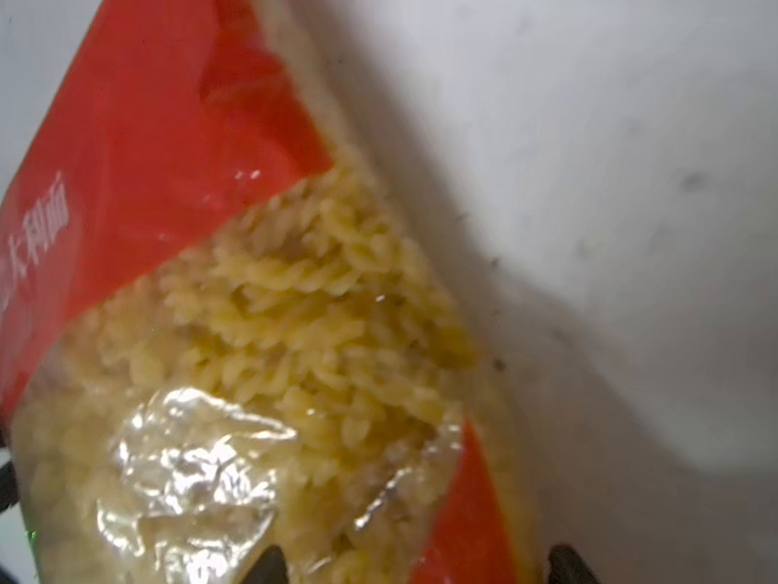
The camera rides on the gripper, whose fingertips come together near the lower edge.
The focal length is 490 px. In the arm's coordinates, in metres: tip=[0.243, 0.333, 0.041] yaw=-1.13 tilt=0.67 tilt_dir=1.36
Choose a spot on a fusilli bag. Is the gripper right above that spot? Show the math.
Fusilli bag: at (238, 383)
Where the gripper would land: (412, 570)
Error right in the picture: about -0.031 m
Error up in the picture: about 0.032 m
Picture right, in the arm's axes = (cos(yaw), sin(yaw)) = (cos(-1.13), sin(-1.13)) = (0.427, -0.904)
Picture up, in the arm's axes = (-sin(yaw), cos(yaw)) = (0.904, 0.427)
Move = error right * picture right + error up * picture up = -0.031 * (0.427, -0.904) + 0.032 * (0.904, 0.427) = (0.016, 0.042) m
Goal = tip + move = (0.243, 0.333) + (0.016, 0.042) = (0.259, 0.375) m
Distance to move = sqrt(0.016^2 + 0.042^2) = 0.045 m
Lined up (within 0.02 m)? 0.045 >= 0.02, so no
